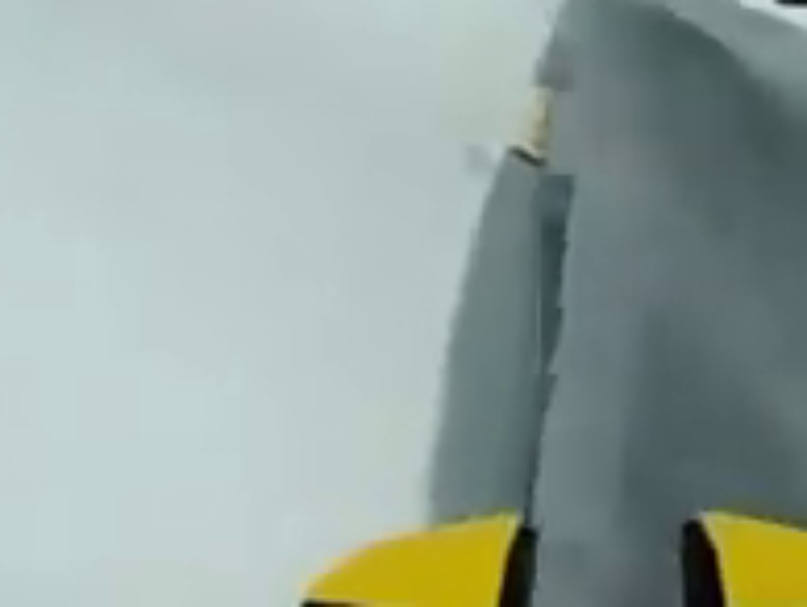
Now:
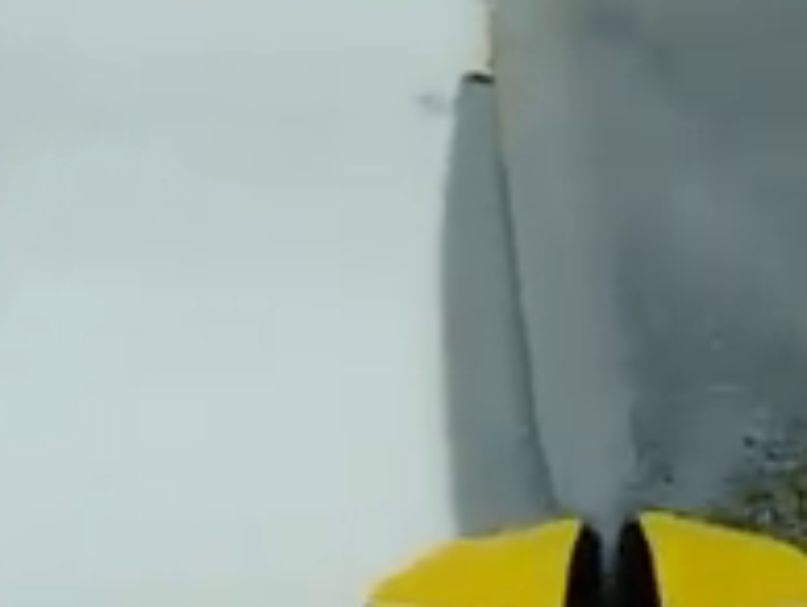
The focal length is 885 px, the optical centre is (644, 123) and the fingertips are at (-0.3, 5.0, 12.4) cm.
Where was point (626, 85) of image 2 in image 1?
[645, 212]
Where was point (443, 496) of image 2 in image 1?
[418, 507]
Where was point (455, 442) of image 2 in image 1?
[442, 465]
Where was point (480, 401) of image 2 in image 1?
[470, 434]
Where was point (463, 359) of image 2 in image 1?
[463, 392]
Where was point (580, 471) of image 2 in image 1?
[556, 519]
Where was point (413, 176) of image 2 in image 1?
[445, 223]
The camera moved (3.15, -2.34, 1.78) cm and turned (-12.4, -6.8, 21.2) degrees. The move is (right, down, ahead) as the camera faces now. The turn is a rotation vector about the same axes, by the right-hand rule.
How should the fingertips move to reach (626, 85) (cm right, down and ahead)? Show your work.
Match in image 1: (645, 212)
Lens distortion: small
With the camera's turn undone = (645, 212) rotated by (12.4, 6.8, -21.2) degrees = (746, -2)
Parallax in x = 746 − 626 = 120 px
Pixels from centre = 746 − 644 = 102 px
Depth = (focal length × move right − pixels from centre × move ahead) / parallax = (885 × 3.15 − 102 × 1.78) / 120 = (2787.75 − 181.56) / 120 = 2606.19 / 120 = 21.7 cm
Right of the camera = (x − centre x) × depth / focal length = (626 − 644) × 21.7 / 885 = -0.4 cm
Down from the camera = (y − centre y) × depth / focal length = (85 − 123) × 21.7 / 885 = -0.9 cm
Offset = (right, down, depth) − fingertips = (-0.4, -0.9, 21.7) − (-0.3, 5.0, 12.4) = (-0.1, -5.9, 9.3) cm
Between the fingers? no
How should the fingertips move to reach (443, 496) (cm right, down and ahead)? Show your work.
Match in image 1: (418, 507)
Lens distortion: significant, but it mostly cancels in the depth
With the camera's turn undone = (418, 507) rotated by (12.4, 6.8, -21.2) degrees = (644, 327)
Parallax in x = 644 − 443 = 201 px
Pixels from centre = 644 − 644 = 0 px
Depth = (focal length × move right − pixels from centre × move ahead) / parallax = (885 × 3.15 − 0 × 1.78) / 201 = (2787.75 − 0) / 201 = 2787.75 / 201 = 13.9 cm
Right of the camera ≈ -3.5 cm
Down from the camera ≈ 6.4 cm
Offset = (right, down, depth) − fingertips = (-3.5, 6.4, 13.9) − (-0.3, 5.0, 12.4) = (-3.2, 1.4, 1.5) cm
Between the fingers? maybe
